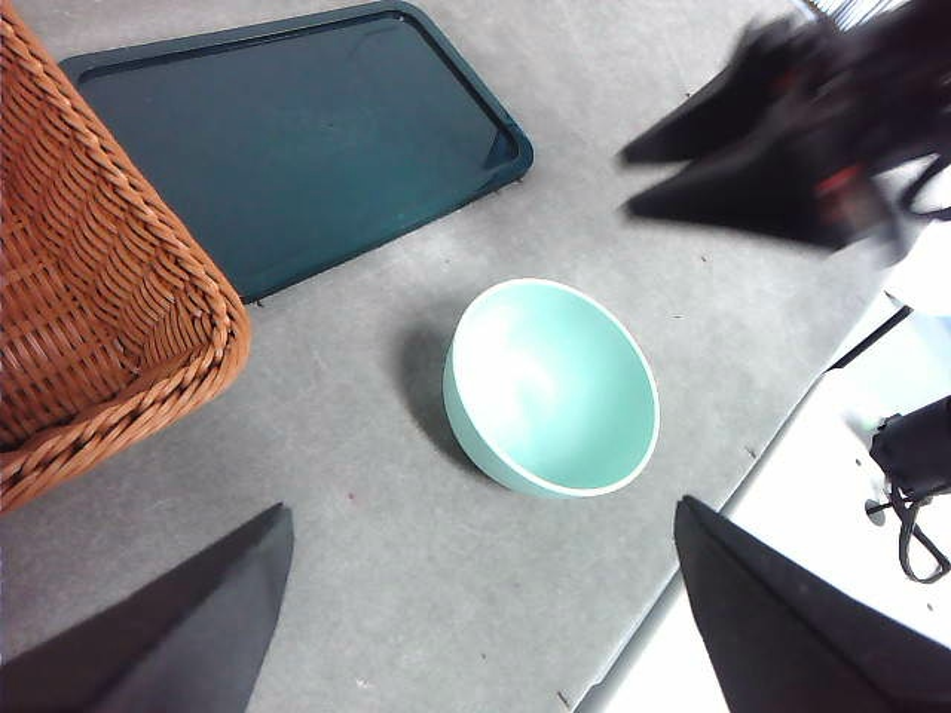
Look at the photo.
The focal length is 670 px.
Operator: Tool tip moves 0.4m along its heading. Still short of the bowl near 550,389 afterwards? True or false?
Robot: false
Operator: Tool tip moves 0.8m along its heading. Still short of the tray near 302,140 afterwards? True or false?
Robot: false
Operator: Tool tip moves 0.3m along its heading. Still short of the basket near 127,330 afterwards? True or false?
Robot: false
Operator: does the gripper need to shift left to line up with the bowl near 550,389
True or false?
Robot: false
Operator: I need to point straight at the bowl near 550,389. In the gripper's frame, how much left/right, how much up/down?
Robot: The alignment correction needed for the bowl near 550,389 in the gripper's own frame is 0.038m right and 0.091m down.
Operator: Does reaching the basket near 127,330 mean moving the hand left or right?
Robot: To bring the tool in line with the basket near 127,330, nudge it left.
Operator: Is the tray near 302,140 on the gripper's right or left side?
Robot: With the gripper as reference, the tray near 302,140 sits to the left.
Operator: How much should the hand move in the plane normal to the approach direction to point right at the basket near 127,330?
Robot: To center the basket near 127,330 on the tool axis, the gripper moves 0.158m left and 0.022m down.
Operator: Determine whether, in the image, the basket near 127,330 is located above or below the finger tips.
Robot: In the image, the basket near 127,330 is above the finger tips.
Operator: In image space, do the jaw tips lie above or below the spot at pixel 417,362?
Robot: The jaw tips appear below the spot at pixel 417,362 in the 2D image.
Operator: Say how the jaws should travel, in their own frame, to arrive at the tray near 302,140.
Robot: In the gripper frame, the offset from the fingertips to the tray near 302,140 is 0.111m left, 0.051m up and 0.320m forward.
